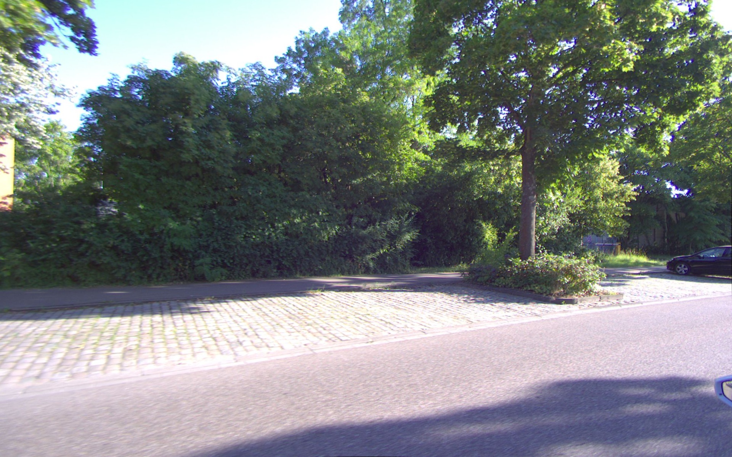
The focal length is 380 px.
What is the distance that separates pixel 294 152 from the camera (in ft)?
40.9

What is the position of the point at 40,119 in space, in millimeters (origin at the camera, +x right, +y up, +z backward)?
(-12828, 4192, -14671)

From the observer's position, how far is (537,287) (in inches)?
390

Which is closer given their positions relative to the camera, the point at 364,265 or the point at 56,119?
the point at 364,265

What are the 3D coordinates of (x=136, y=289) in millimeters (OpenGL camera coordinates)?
(-5770, -1380, -9315)

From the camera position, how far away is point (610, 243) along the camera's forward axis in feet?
111

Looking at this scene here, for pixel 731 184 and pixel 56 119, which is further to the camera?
pixel 56 119

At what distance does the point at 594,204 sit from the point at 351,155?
1816 cm

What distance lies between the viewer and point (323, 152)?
1256cm

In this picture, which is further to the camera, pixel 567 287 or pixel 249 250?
pixel 249 250

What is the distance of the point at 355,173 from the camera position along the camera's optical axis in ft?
44.1

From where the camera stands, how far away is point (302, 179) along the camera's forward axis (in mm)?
12451

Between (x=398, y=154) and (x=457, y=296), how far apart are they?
731 centimetres

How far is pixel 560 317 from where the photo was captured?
765cm

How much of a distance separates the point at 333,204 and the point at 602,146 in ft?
29.0

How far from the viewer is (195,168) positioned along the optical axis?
10.4 meters

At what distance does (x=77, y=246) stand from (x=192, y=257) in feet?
8.81

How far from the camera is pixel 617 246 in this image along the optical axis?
1309 inches

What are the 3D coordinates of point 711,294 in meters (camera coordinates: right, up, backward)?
(10.51, -1.86, -11.52)

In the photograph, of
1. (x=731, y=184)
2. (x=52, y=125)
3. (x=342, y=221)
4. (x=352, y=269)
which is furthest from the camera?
(x=52, y=125)

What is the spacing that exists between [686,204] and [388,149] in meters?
30.7

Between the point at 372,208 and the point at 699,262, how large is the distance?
15.8 meters

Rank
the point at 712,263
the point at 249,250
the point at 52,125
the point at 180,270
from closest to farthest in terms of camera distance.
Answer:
1. the point at 180,270
2. the point at 249,250
3. the point at 712,263
4. the point at 52,125
